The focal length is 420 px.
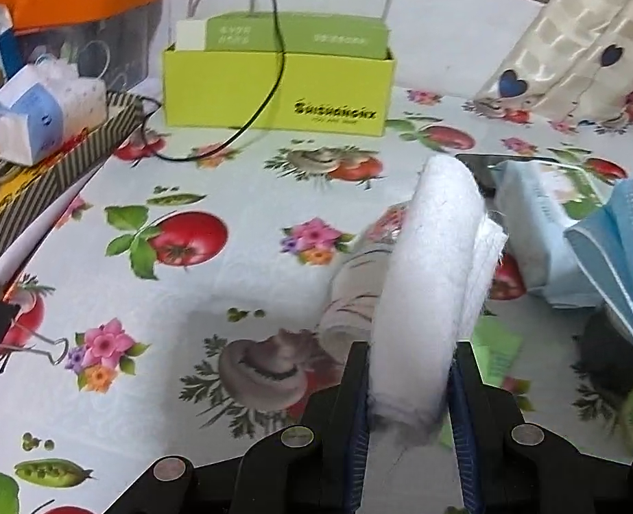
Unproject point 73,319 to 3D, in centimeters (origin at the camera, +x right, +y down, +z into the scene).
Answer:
(-17.5, 4.4, 26.2)

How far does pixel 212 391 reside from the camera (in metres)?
0.23

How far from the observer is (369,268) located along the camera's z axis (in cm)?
24.8

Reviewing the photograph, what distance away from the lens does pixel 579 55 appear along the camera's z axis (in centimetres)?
48.5

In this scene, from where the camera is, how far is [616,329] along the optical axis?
209 mm

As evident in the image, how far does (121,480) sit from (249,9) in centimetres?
62.3

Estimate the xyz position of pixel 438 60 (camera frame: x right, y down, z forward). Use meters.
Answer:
(0.178, -0.305, 0.582)

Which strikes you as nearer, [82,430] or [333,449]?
[333,449]

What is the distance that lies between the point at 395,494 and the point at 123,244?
26.9cm

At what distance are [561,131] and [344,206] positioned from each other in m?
0.45

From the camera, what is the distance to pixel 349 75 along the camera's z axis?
43.5cm

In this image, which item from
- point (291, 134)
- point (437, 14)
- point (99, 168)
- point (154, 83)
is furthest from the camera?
point (154, 83)

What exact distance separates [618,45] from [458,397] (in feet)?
2.08

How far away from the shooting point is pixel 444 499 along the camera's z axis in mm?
184

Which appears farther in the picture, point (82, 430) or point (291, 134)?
point (291, 134)

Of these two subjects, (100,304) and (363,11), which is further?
(363,11)

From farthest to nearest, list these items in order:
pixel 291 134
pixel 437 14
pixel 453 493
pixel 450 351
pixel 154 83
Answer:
pixel 154 83 → pixel 437 14 → pixel 291 134 → pixel 453 493 → pixel 450 351

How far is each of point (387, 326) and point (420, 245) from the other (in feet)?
0.09

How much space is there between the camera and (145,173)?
15.66 inches

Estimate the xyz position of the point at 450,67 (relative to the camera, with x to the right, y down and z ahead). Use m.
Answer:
(0.198, -0.297, 0.584)

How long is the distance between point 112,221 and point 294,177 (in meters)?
0.18

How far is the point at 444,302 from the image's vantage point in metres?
0.11

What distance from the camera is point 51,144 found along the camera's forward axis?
398 mm
